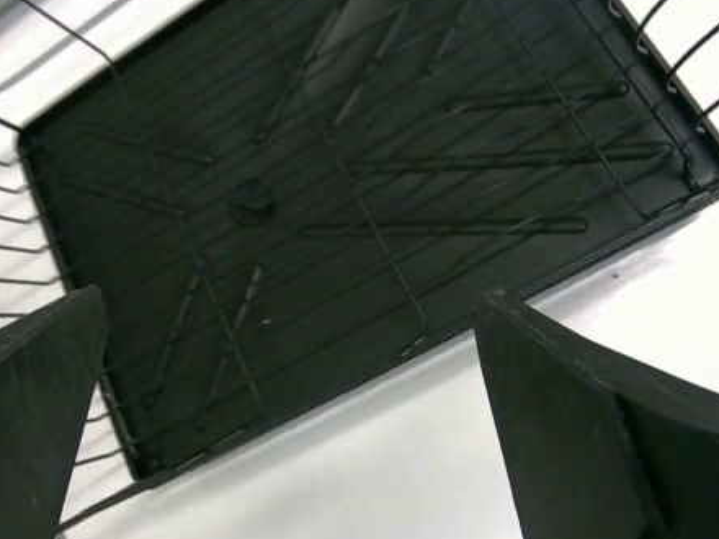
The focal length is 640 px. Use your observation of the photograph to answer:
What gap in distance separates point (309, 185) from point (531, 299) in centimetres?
16.9

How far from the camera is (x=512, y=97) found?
0.419 m

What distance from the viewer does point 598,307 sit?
0.411 meters

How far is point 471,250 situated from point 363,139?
0.108 meters

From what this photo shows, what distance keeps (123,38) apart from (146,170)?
12.0 centimetres

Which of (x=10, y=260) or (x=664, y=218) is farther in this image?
(x=10, y=260)

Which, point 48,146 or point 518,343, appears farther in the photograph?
point 48,146

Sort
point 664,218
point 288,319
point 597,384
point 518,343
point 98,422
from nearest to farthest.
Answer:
point 597,384 → point 518,343 → point 664,218 → point 288,319 → point 98,422

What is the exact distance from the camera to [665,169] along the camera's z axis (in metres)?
0.388

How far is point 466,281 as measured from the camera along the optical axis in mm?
413

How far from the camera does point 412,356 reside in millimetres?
400

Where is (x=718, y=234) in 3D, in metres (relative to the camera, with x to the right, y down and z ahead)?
(0.214, -0.022, 0.395)

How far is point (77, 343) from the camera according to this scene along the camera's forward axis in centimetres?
13.1

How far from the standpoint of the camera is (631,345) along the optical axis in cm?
40.4

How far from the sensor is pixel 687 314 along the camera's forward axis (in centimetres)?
39.7

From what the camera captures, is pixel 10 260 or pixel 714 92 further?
pixel 10 260

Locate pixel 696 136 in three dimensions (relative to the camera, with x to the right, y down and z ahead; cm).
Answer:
(19.8, -7.9, 38.4)

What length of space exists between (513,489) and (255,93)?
1.295 ft

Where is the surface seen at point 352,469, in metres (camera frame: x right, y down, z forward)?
(-0.006, 0.135, 0.445)

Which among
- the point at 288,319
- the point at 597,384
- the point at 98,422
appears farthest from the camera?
the point at 98,422

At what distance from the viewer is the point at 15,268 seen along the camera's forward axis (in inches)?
20.86

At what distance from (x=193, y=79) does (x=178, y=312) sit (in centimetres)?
18.0

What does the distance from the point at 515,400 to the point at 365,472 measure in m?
0.335
